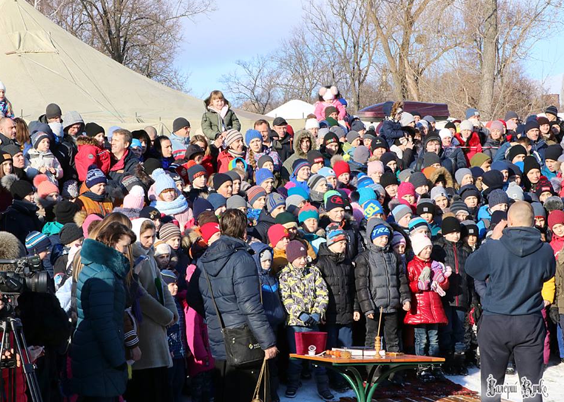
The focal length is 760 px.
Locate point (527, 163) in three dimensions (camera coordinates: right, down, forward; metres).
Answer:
(3.82, -0.58, 11.87)

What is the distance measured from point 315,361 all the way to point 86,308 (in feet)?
7.44

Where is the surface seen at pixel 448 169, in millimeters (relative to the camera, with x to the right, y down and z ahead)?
(2575, -494, 11786)

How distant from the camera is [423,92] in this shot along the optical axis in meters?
25.6

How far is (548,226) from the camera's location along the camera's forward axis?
32.5ft

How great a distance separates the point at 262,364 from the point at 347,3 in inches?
1400

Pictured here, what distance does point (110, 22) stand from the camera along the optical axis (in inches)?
1347

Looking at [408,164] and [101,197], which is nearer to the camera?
[101,197]

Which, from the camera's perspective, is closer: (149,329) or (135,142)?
(149,329)

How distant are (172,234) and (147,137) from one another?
3.13 m

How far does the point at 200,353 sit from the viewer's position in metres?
7.06

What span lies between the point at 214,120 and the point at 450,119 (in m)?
7.52

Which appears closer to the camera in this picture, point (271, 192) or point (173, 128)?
point (271, 192)

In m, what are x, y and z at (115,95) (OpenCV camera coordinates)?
(-3.22, -2.03, 14.73)

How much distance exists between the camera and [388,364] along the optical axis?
645cm

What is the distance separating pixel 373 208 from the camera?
911 centimetres

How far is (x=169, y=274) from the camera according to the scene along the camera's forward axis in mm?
6705

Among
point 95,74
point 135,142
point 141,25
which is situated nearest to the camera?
point 135,142

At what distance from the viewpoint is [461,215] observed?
9771 mm

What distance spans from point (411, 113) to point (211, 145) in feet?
17.7

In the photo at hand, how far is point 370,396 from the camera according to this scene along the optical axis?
21.3ft

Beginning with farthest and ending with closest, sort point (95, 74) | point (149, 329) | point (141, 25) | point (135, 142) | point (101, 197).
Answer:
point (141, 25) → point (95, 74) → point (135, 142) → point (101, 197) → point (149, 329)

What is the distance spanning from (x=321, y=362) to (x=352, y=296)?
175 centimetres
